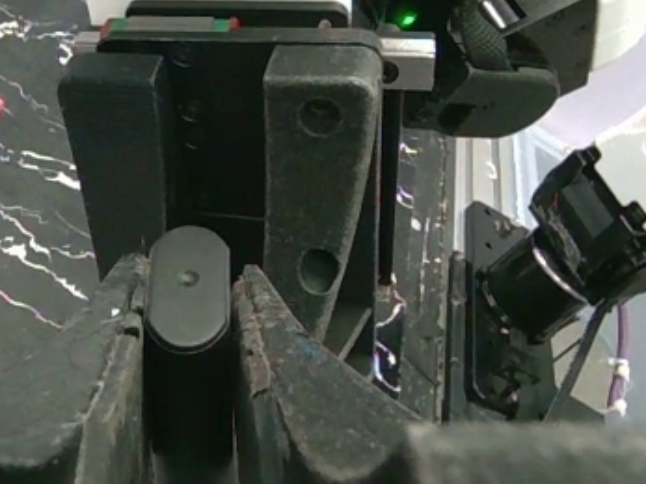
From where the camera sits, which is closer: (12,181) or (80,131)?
(80,131)

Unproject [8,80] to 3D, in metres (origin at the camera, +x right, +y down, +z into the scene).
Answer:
(-0.201, -0.103, 0.488)

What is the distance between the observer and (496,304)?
60.9cm

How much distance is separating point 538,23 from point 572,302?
0.341 m

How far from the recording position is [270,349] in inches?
3.94

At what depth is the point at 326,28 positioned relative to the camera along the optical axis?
0.167 meters

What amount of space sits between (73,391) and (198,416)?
0.032 m

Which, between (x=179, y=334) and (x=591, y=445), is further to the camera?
(x=179, y=334)

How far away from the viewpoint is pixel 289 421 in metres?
0.077

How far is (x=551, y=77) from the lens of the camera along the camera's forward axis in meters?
0.286

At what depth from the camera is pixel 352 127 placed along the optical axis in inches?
6.19

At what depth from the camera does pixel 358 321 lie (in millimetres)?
197

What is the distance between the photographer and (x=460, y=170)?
719 mm

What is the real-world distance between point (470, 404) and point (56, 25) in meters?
0.381

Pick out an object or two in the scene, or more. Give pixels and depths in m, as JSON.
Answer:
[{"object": "black-bodied marker", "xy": [194, 378], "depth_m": 0.109}]

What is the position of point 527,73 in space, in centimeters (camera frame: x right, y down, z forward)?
(6.8, -5.7, 28.0)

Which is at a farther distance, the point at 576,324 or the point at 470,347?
the point at 576,324

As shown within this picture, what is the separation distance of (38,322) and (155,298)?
0.311 meters
